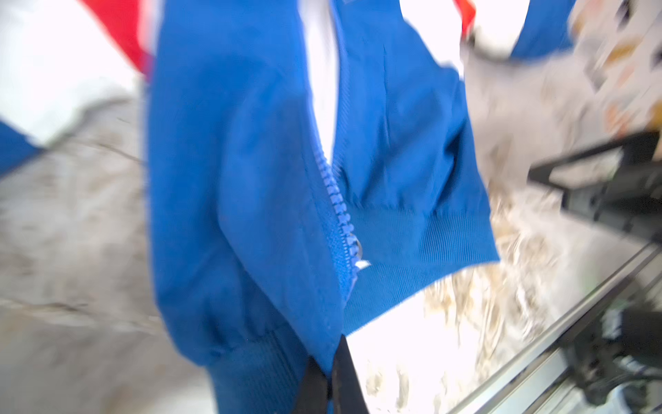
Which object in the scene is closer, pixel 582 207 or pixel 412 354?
pixel 582 207

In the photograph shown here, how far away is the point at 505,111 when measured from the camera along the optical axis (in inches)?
12.20

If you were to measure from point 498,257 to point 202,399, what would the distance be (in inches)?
9.96

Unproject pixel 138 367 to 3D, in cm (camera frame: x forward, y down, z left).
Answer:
(13.9, 8.4, 11.3)

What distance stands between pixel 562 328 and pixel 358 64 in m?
0.355

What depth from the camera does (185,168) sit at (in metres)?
0.137

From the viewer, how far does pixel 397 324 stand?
0.200 meters

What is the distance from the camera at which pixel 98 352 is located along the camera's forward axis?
134 mm

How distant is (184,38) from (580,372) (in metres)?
0.465

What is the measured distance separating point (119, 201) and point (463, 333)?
0.298 m

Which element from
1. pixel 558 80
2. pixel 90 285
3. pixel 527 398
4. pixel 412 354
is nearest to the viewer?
pixel 90 285

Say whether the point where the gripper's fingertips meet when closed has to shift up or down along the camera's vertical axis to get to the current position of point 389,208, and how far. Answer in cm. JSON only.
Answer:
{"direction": "up", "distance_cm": 5.8}

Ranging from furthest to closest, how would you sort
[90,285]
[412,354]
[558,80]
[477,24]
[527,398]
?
[558,80]
[477,24]
[527,398]
[412,354]
[90,285]

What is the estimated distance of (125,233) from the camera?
149 mm

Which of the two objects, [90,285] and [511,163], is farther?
[511,163]

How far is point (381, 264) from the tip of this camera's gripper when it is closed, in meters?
0.103

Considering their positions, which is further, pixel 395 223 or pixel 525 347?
pixel 525 347

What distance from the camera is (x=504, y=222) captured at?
0.269 meters

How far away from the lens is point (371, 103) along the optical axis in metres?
0.212

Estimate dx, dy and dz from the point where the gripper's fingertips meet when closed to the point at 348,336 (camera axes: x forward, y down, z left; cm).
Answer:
(8.1, 3.3, -1.7)

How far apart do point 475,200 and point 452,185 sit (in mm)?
26

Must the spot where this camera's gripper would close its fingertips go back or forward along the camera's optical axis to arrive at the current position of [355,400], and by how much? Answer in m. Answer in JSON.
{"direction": "back", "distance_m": 0.033}

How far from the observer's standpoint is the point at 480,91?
29.9 cm

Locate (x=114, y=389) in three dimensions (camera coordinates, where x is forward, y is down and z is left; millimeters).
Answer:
(133, 93, 123)

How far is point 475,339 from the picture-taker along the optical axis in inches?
8.84

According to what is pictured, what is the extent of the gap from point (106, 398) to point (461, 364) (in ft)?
0.874

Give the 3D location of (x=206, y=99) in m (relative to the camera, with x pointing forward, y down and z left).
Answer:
(0.143, -0.068, 0.074)
